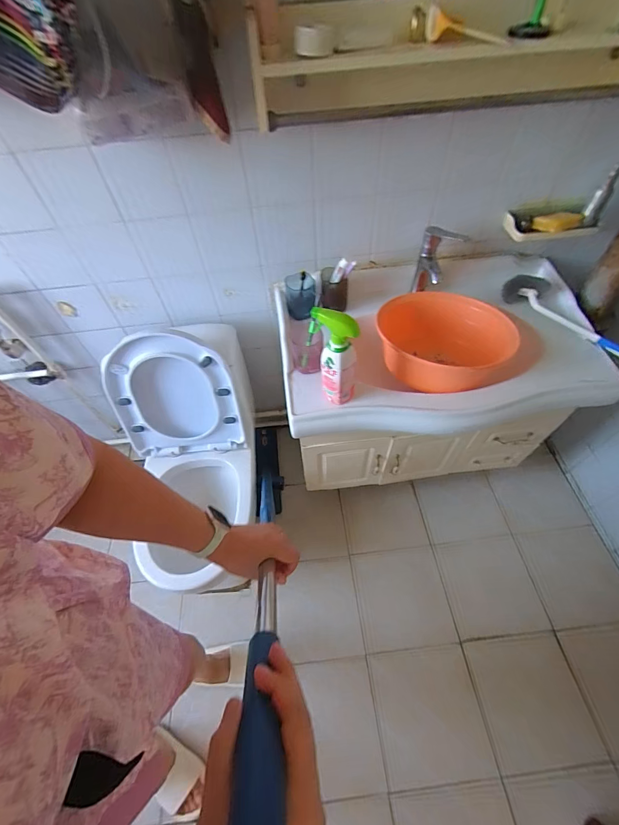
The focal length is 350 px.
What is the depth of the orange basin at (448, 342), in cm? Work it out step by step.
Edges: (380, 341), (521, 341)
Real span ≈ 36.3 cm
Apparent span = 521 − 380 = 141 px
Depth = focal length × real span ÷ apparent span = 350 × 36.3 ÷ 141 = 90.1 cm
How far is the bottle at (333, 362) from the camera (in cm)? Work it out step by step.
Edges: (340, 311), (331, 403)
Real span ≈ 19.4 cm
Apparent span = √((340 − 331)² + (403 − 311)²) = 92 px
Depth = focal length × real span ÷ apparent span = 350 × 19.4 ÷ 92 = 73.8 cm
